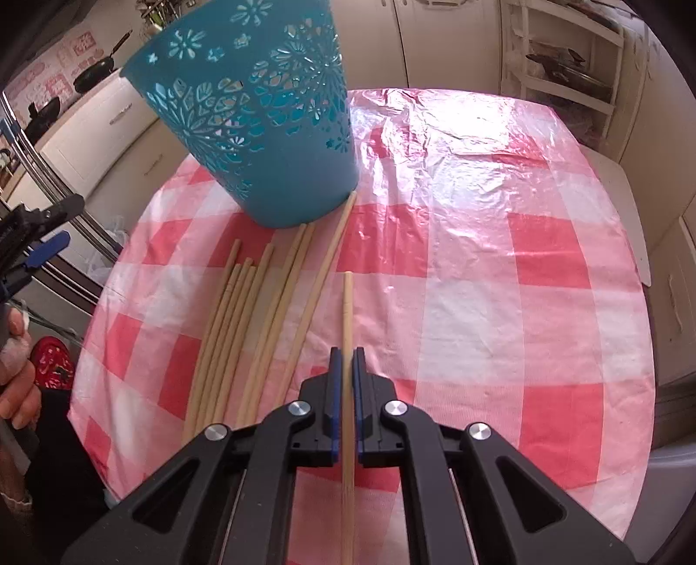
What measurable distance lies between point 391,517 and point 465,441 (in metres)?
0.068

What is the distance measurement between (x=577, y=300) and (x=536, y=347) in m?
0.044

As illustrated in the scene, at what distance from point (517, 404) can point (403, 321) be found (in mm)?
75

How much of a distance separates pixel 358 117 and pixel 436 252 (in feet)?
0.640

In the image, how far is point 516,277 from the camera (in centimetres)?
13.3

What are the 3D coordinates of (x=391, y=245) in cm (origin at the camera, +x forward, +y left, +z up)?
(16.2, -2.7, 2.8)

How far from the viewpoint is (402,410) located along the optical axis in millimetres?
78

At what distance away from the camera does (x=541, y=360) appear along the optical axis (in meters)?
0.108

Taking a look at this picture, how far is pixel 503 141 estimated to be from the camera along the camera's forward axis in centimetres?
18.8

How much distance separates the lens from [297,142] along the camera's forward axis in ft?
0.427

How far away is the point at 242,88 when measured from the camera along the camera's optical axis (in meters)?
0.089

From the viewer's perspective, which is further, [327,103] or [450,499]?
[327,103]

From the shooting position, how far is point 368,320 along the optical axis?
0.142 m

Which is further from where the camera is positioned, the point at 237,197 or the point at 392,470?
the point at 237,197

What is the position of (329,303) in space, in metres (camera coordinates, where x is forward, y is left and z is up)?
(0.153, 0.010, -0.007)

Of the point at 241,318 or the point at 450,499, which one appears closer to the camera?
the point at 450,499

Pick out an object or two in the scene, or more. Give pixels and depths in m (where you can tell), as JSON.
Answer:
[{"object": "red-and-white checked tablecloth", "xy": [479, 283], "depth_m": 0.138}, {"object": "white shelf rack", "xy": [561, 65]}, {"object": "teal perforated holder", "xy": [257, 131], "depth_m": 0.114}]

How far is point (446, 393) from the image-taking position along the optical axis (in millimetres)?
115
